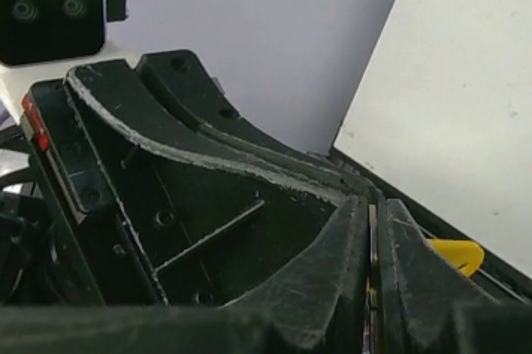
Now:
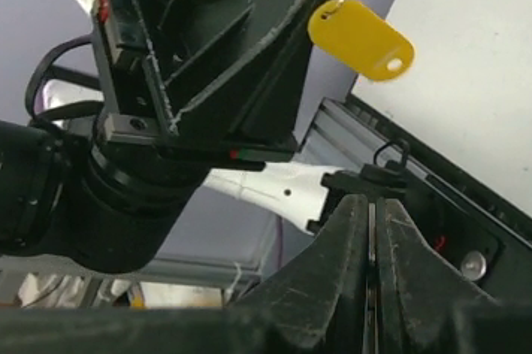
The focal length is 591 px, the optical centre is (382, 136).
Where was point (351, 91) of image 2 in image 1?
[334, 145]
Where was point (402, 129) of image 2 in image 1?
[382, 179]
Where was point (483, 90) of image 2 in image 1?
[454, 139]
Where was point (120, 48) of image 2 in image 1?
moved
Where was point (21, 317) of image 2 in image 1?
on the gripper
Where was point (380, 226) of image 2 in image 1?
on the gripper
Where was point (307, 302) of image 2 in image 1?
on the gripper
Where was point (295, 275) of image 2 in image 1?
on the gripper
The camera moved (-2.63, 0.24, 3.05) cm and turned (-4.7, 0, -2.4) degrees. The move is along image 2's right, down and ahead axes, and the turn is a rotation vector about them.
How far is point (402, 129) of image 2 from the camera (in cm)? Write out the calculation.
In image 1: (382, 179)
Lens distortion: small
Corrected for the turn = (382, 179) rotated by (4.7, 0, 2.4) degrees = (381, 130)
Shift in x = 381 - 402 = -21 px
Pixels from centre = 381 - 382 = -1 px
Depth = (focal length * move right - pixels from centre * move ahead) / shift = (591 * (-2.63) - (-1) * 3.05) / (-21) = (-1554.33 - (-3.05)) / (-21) = -1551.28 / (-21) = 73.9 cm
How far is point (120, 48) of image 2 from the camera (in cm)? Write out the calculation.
In image 1: it moved, so can't triangulate
Depth by eye: about 24.6 cm
